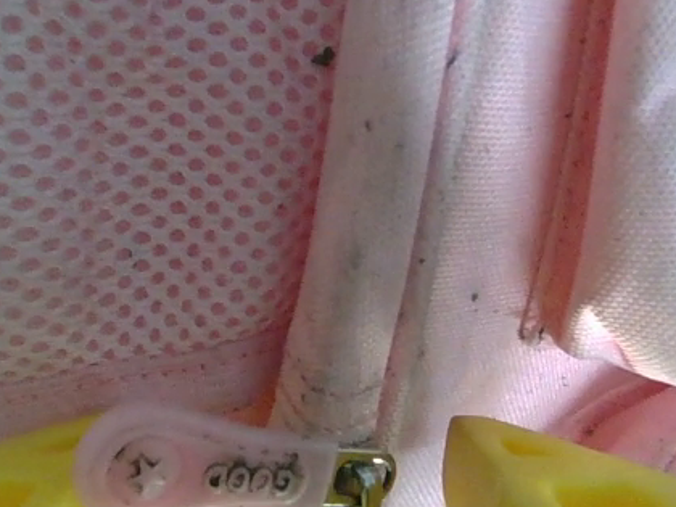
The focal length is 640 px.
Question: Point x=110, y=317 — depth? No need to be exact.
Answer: approx. 9 cm

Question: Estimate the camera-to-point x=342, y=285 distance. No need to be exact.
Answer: approx. 8 cm

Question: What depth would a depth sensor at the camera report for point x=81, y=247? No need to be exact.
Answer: approx. 8 cm

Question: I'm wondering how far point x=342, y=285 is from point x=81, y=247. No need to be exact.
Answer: approx. 3 cm

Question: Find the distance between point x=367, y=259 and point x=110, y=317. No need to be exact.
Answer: approx. 4 cm

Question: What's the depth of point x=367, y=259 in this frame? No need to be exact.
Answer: approx. 8 cm

